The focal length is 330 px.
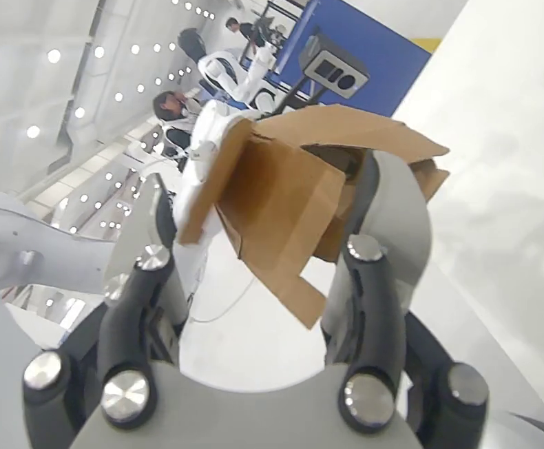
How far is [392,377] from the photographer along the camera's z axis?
69 millimetres

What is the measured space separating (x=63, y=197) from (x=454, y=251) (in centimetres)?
695.5

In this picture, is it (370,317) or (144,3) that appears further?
(144,3)

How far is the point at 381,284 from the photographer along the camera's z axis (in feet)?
0.275

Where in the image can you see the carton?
(275, 198)

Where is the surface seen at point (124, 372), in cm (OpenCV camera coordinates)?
(-2.8, 2.9, 6.6)

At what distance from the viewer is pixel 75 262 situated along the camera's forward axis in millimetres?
475

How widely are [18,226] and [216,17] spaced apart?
7133 mm

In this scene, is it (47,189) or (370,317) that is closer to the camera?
(370,317)

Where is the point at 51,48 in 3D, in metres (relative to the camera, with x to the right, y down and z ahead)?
(-3.491, -2.773, 4.621)

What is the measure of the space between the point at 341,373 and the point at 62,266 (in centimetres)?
51.0

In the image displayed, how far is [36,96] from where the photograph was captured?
4.856 meters

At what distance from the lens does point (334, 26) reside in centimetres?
131.2

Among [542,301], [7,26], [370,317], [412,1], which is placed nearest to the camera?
[370,317]

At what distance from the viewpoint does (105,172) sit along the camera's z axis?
247.13 inches

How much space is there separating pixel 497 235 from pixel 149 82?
282.88 inches

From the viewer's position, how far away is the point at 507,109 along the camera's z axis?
0.425m

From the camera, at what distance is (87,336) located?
0.253 ft
